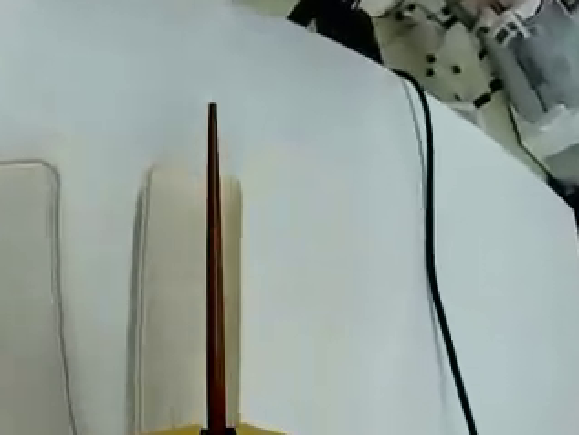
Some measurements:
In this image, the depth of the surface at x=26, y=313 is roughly 150 mm.
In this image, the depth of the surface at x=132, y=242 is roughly 192 mm.
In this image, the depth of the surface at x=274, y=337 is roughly 220 mm.
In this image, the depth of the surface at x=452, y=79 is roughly 2250 mm.
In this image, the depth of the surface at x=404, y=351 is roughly 276 mm.
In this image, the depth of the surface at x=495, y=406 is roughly 337 mm.
